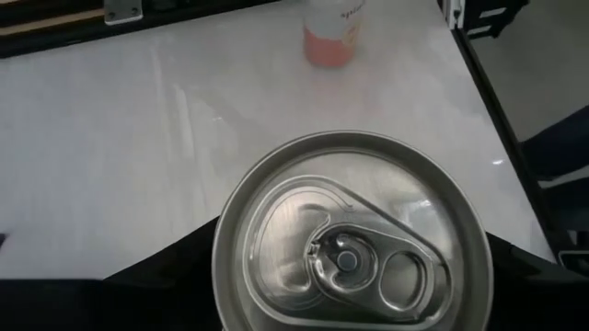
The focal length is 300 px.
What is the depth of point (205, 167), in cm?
35.4
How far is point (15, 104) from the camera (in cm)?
38.7
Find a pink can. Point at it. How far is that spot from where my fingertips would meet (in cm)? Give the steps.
Where the fingertips would meet: pixel (324, 220), depth ≈ 11.0 cm
Pink can: pixel (332, 15), depth ≈ 29.4 cm
Forward = object depth - fingertip depth = 29.4 - 11.0 = 18.4 cm
Right of the fingertips ≈ 2.5 cm
Down from the fingertips ≈ -17.1 cm
Straight-line distance = sqrt(forward^2 + right^2 + down^2) = sqrt(18.4^2 + 2.5^2 + (-17.1)^2) = 25.2 cm
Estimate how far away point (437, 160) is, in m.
0.347
